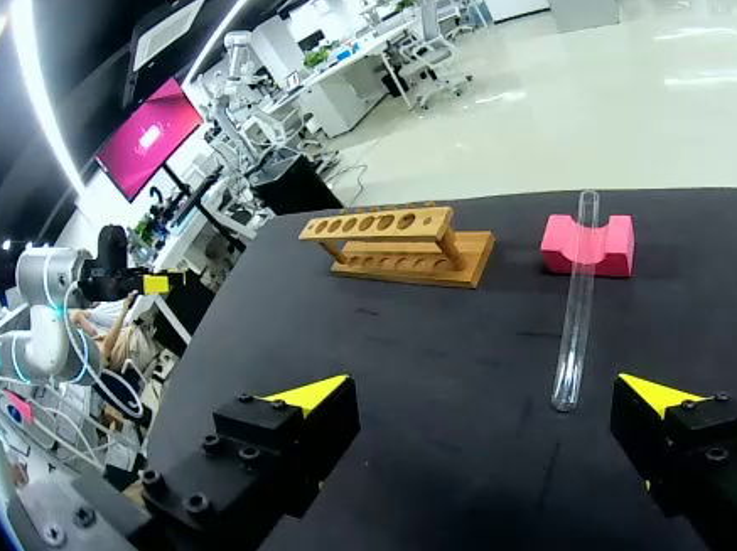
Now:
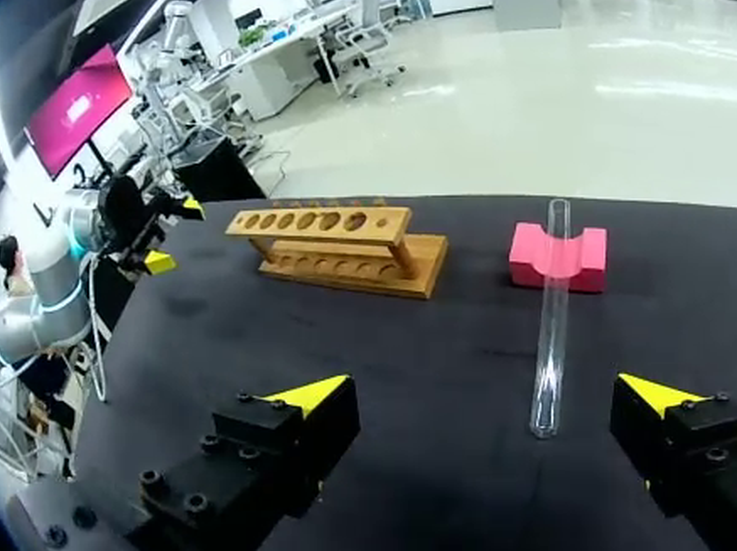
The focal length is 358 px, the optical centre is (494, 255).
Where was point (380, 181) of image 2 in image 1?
[451, 187]
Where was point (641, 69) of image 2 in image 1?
[703, 58]
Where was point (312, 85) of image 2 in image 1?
[383, 99]
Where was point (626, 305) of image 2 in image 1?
[652, 289]
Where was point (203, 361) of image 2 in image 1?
[278, 350]
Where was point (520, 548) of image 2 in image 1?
[531, 515]
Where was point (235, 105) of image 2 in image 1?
[308, 124]
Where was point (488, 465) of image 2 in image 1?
[512, 436]
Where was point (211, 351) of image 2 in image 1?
[286, 341]
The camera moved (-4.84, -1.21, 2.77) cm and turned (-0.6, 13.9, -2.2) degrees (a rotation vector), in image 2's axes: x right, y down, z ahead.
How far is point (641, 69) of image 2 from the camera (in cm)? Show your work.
Same point in image 1: (703, 58)
Lens distortion: too large to triangulate
Depth by eye ≈ 233.8 cm
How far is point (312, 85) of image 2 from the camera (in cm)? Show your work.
Same point in image 1: (383, 99)
Lens distortion: too large to triangulate
Depth by eye ≈ 342.9 cm
